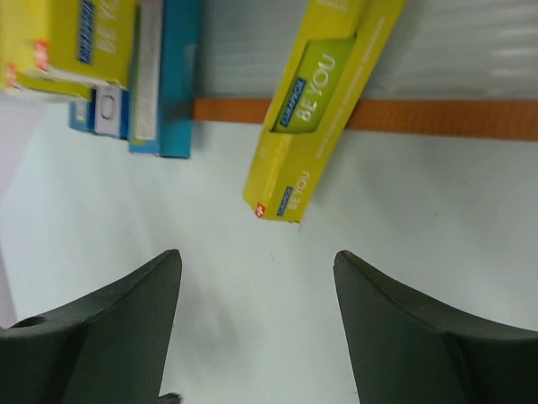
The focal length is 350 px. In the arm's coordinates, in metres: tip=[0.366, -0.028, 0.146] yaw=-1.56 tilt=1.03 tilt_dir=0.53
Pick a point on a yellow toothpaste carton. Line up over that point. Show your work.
Yellow toothpaste carton: pixel (343, 33)
Spot straight below the gripper: (374, 234)
Error right in the picture ≈ 0.003 m
Error up in the picture ≈ 0.118 m
Picture right, in the arm's axes = (cos(yaw), sin(yaw)) = (cos(-1.56), sin(-1.56)) = (0.011, -1.000)
Picture up, in the arm's axes = (-sin(yaw), cos(yaw)) = (1.000, 0.011)
Move = error right × picture right + error up × picture up = 0.003 × (0.011, -1.000) + 0.118 × (1.000, 0.011) = (0.118, -0.002) m
New position = tip + move = (0.366, -0.028) + (0.118, -0.002) = (0.484, -0.030) m
Length of the move = √(0.118² + (-0.002)²) = 0.118 m
Lined up to begin with (within 0.02 m)? 0.118 ≥ 0.02, so no
